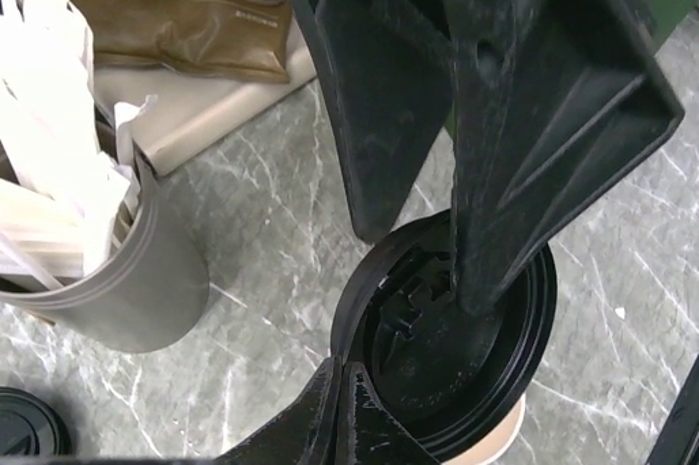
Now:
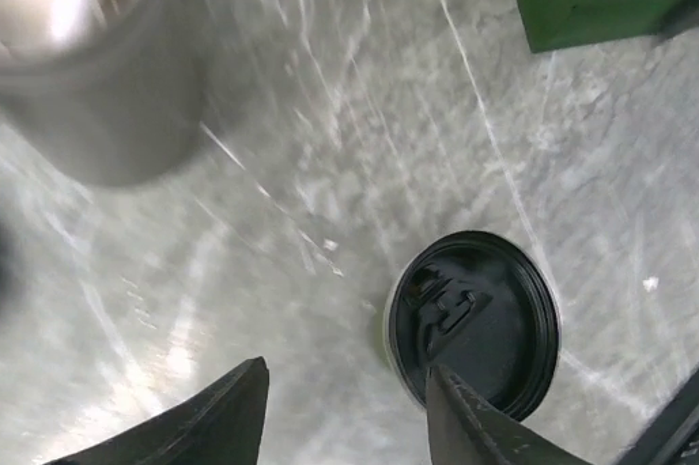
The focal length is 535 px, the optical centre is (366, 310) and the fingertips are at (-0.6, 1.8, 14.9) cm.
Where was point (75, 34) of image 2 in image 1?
[102, 260]
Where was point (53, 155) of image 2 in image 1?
[102, 338]
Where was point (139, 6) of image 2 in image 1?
[141, 226]
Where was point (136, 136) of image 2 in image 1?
[159, 310]
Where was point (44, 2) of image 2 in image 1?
[79, 248]
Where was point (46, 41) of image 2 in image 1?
[85, 270]
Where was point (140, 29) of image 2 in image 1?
[145, 240]
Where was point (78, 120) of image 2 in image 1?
[115, 312]
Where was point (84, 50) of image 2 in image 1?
[110, 268]
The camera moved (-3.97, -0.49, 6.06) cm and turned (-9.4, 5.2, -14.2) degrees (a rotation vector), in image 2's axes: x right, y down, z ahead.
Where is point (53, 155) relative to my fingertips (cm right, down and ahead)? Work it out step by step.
Same point in image 1: (102, 338)
Lens distortion: small, but there's too little parallax to triangulate reliably
Depth by eye: about 28.6 cm
Right of the camera: about -17.0 cm
Down from the camera: about -8.4 cm
Offset = (right, down, depth) - fingertips = (-17.0, -8.4, 28.6) - (-0.6, 1.8, 14.9) = (-16.4, -10.2, 13.7) cm
Between the fingers? no
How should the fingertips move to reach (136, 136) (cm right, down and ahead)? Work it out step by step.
Same point in image 1: (159, 310)
Lens distortion: small
Corrected for the turn = (159, 310) rotated by (9.4, -5.2, 14.2) degrees = (114, 160)
Parallax in y = 160 - 136 = 24 px
Pixels from centre = 160 - 310 = -150 px
Depth = (focal length * move down - pixels from centre * move ahead) / parallax = (535 * (-0.49) - (-150) * 6.06) / 24 = (-262.15 - (-909)) / 24 = 646.85 / 24 = 27.0 cm
Right of the camera: about -11.7 cm
Down from the camera: about -8.9 cm
Offset = (right, down, depth) - fingertips = (-11.7, -8.9, 27.0) - (-0.6, 1.8, 14.9) = (-11.1, -10.7, 12.1) cm
Between the fingers? no
